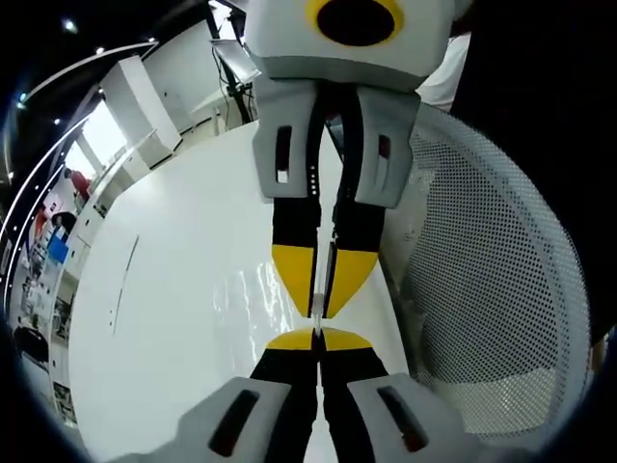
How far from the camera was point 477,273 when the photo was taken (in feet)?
0.501

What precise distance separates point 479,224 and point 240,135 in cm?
69.6

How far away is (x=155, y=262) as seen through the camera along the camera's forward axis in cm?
34.9

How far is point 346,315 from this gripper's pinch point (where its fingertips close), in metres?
0.117

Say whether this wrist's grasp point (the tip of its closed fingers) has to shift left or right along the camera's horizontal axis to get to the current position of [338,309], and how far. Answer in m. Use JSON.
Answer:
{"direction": "right", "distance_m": 0.018}

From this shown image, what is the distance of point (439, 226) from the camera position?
0.206 metres

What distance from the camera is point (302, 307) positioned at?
129mm

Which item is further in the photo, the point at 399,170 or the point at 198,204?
the point at 198,204

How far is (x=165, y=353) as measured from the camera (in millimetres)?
225

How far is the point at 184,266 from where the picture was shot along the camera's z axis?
0.322m

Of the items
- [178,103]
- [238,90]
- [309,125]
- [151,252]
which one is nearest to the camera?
[309,125]

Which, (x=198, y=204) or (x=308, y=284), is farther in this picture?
(x=198, y=204)

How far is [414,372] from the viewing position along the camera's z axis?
182 mm

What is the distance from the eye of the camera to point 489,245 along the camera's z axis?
0.468 ft

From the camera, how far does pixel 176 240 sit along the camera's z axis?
370mm

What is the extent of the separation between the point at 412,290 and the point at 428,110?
227 mm

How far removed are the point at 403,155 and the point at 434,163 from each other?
0.502 ft

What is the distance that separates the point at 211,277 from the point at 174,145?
3720 millimetres

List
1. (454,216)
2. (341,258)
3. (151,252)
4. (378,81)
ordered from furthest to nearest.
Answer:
(151,252)
(454,216)
(341,258)
(378,81)

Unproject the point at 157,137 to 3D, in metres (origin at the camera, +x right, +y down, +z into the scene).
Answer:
(-2.430, -1.480, 2.221)

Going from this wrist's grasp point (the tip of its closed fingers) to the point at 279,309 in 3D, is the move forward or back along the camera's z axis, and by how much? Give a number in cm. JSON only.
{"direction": "forward", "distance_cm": 12.2}

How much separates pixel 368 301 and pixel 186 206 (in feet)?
1.501

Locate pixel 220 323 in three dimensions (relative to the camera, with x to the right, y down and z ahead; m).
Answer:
(-0.133, 0.127, 0.247)

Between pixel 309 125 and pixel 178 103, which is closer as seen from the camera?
pixel 309 125

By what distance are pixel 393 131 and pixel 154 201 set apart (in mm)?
713

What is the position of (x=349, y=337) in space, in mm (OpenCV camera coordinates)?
(19, 56, 99)

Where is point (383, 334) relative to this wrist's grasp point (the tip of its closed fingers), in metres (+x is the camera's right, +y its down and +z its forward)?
(0.079, 0.062, 0.077)
